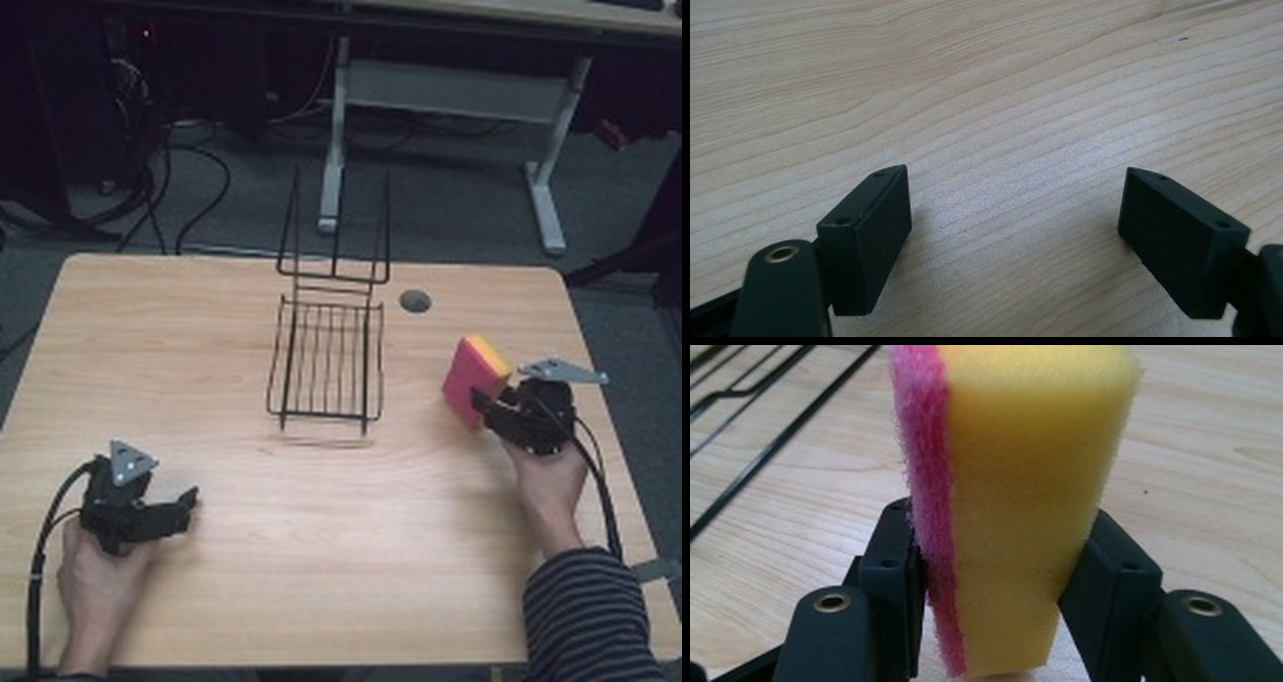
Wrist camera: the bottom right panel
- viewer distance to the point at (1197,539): 7.2 inches
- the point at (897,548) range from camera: 3.1 inches
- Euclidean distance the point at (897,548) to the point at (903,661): 0.8 inches
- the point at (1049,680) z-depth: 5.9 inches
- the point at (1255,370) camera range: 9.8 inches
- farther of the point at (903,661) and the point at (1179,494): the point at (1179,494)
